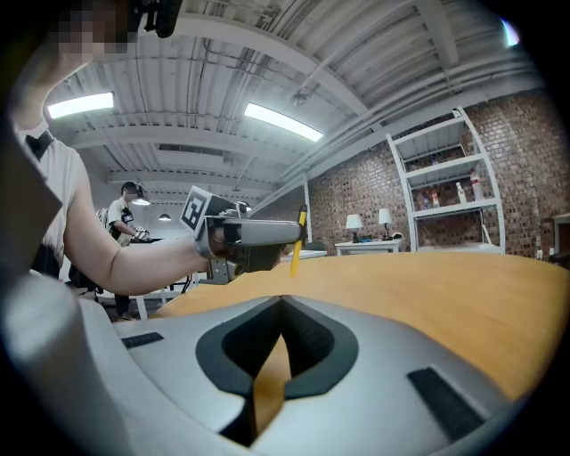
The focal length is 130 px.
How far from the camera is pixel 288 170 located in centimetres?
320.6

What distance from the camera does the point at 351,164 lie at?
2313 mm

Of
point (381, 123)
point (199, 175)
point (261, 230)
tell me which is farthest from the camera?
point (199, 175)

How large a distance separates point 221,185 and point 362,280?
4.202 meters

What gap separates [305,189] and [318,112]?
5.555ft

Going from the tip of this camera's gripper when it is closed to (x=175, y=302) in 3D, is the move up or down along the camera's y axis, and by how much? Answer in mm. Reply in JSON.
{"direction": "down", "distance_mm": 121}

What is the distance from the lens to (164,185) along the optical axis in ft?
10.986

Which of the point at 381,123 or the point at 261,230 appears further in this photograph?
the point at 381,123

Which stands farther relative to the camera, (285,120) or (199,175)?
(199,175)

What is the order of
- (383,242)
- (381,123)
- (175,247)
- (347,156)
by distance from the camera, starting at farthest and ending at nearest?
(347,156) → (381,123) → (383,242) → (175,247)

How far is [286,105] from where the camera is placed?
1.701 meters

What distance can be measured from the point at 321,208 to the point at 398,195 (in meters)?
1.611

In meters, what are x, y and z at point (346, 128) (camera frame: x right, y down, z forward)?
(1.016, -1.633, 1.845)

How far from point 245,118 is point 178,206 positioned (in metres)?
3.842

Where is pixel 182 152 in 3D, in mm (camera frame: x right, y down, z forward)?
(-1997, -1427, 2036)

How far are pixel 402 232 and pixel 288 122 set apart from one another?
2242mm

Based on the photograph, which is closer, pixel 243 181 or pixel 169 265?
pixel 169 265

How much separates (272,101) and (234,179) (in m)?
2.711

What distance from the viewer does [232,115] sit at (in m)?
1.750

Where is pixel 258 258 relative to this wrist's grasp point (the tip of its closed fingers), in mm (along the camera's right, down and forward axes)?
(-35, -2, 100)

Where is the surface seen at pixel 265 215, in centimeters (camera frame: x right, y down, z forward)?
(-75.3, -40.1, 517.9)

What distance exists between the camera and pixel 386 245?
1225 millimetres

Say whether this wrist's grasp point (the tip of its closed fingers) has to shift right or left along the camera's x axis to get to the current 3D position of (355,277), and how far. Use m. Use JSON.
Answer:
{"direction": "right", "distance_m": 0.213}

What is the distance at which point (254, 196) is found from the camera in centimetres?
485.3

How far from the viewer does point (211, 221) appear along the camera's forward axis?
16.7cm

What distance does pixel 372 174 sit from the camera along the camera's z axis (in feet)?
6.511

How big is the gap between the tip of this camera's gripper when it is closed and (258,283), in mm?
309
